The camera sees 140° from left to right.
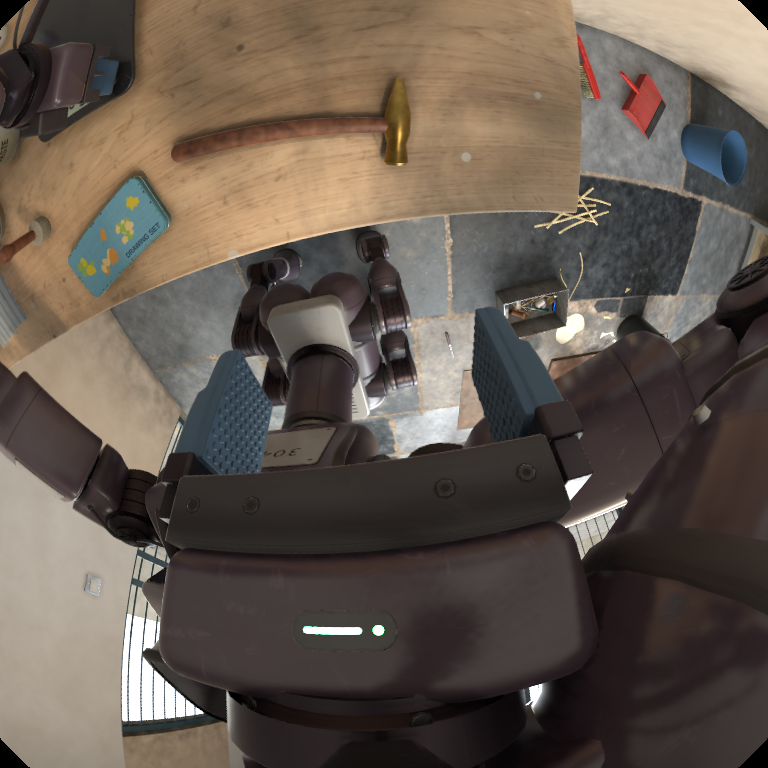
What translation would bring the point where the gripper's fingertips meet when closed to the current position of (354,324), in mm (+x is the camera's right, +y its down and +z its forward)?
(-64, -140, 646)

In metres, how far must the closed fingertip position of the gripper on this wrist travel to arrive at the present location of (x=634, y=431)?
0.189

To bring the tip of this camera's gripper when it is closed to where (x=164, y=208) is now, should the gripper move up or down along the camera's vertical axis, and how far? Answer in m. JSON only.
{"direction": "up", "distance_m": 0.183}

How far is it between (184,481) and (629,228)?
1783 millimetres

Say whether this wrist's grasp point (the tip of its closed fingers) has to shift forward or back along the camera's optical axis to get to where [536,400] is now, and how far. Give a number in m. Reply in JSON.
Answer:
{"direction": "back", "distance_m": 0.051}

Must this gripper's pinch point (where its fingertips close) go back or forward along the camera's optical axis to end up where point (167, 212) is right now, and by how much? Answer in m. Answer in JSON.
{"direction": "forward", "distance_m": 0.122}

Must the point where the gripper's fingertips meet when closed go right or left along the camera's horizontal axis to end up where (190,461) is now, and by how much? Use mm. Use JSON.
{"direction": "left", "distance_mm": 50}

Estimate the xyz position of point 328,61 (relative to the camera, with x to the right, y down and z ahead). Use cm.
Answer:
(-5.0, -29.2, 17.4)

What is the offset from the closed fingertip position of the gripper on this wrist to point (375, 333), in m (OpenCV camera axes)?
(-0.012, -0.122, 0.682)

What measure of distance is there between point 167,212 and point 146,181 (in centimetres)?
4.7

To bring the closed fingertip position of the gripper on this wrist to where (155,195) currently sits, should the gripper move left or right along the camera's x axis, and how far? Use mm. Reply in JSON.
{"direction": "left", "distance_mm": 238}

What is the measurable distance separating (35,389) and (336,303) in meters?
0.615

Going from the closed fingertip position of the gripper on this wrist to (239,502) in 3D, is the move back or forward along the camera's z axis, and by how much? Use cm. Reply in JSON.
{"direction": "back", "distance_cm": 6.6}

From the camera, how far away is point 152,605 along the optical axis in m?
0.208

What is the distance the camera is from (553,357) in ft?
5.474

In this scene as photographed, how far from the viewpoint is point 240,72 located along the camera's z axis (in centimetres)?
16.8

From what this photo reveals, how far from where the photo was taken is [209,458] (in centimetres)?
8.8

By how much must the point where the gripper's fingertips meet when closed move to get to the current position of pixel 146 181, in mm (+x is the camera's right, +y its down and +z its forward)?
(-246, -209, 89)

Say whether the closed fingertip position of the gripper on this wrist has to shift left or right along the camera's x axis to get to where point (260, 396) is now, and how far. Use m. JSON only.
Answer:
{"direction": "left", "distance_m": 0.045}

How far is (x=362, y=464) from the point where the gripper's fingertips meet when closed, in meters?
0.068
